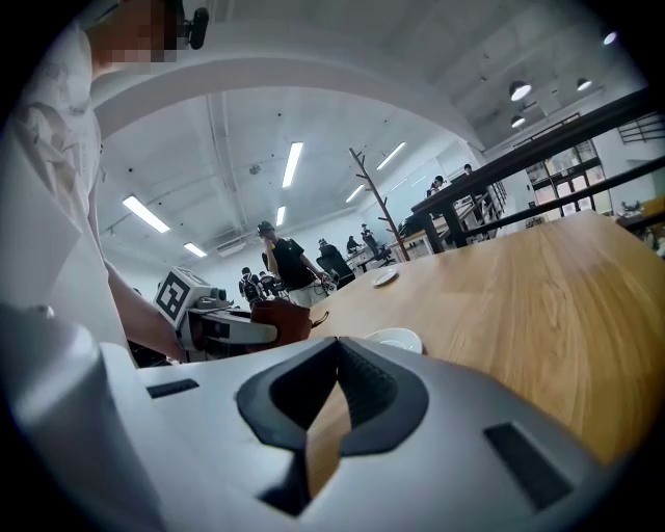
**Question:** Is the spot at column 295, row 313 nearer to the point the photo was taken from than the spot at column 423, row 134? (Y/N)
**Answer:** Y.

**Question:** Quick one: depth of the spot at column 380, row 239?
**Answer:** Approx. 5.22 m.

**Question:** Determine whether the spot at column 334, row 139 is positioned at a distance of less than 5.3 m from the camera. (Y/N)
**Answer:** Y.

